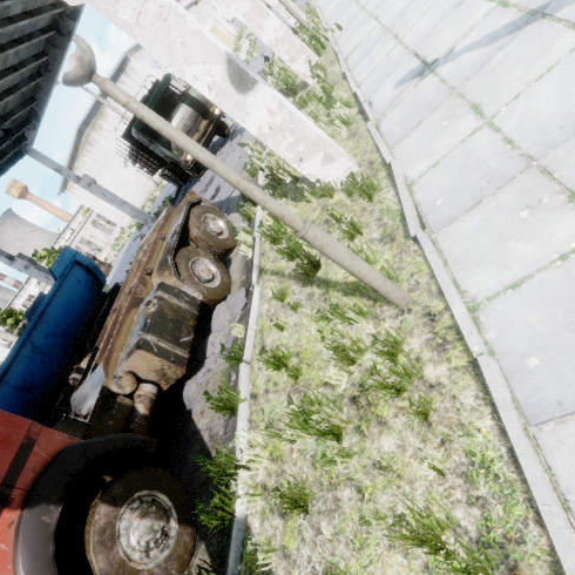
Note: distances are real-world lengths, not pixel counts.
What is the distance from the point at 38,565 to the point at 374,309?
12.8ft

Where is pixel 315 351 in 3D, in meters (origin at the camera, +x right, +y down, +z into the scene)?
(0.30, 0.74, 4.44)

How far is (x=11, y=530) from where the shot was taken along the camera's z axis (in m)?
3.24

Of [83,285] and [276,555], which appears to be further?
[83,285]

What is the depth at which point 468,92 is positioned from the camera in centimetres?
461

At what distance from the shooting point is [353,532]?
298 cm

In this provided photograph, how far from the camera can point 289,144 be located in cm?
549

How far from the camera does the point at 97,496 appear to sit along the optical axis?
4.06 m

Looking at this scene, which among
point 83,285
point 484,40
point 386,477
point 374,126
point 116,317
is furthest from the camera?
point 83,285

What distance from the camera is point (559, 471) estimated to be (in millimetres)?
2250

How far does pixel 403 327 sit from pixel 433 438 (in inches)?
40.6

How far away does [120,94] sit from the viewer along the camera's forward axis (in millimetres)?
2370

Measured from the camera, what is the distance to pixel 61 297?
33.3 feet

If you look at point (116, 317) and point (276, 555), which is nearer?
point (276, 555)

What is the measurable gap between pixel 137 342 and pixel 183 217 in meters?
3.36

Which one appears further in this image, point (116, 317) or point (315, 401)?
point (116, 317)

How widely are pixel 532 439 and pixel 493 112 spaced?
10.8 ft

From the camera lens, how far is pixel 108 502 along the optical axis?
3.97 meters

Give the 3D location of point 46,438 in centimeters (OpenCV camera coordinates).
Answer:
(-258, 161, 382)

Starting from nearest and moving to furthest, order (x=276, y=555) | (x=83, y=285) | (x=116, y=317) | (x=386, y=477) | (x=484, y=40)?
1. (x=386, y=477)
2. (x=276, y=555)
3. (x=484, y=40)
4. (x=116, y=317)
5. (x=83, y=285)

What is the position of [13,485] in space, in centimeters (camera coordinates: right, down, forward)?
(-264, 190, 342)

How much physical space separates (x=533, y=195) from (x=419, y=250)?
3.39 ft

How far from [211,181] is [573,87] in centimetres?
1331
